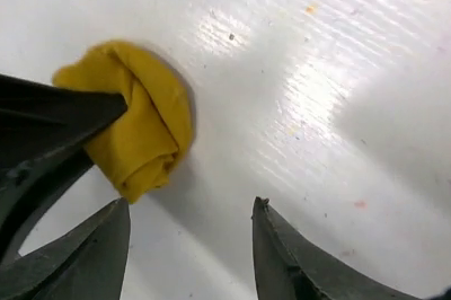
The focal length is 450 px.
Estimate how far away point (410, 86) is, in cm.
18.5
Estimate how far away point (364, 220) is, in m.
0.21
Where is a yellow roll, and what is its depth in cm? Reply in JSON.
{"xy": [141, 121], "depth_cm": 24.9}
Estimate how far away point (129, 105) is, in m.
0.25
